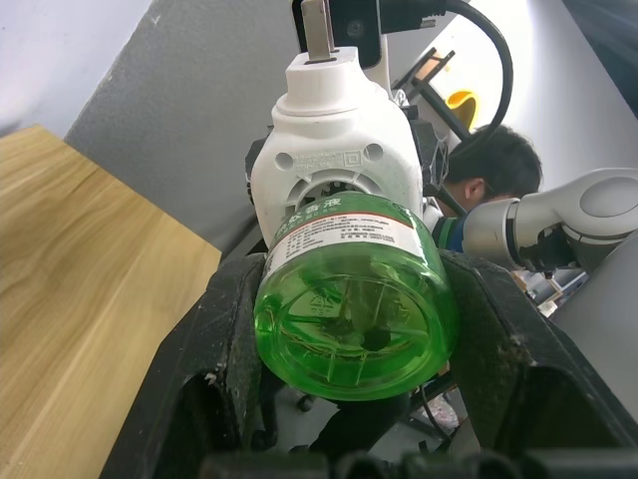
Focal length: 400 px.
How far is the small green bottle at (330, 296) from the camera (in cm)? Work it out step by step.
True span ~ 3.9 cm
Edges: (257, 296), (452, 296)
Span in pixels = 452 - 257 = 195 px
Distance = focal length * true span / span in pixels = 400 * 3.9 / 195 = 8.0 cm
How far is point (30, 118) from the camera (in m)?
0.496
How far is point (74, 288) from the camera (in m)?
0.353
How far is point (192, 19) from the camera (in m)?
0.590
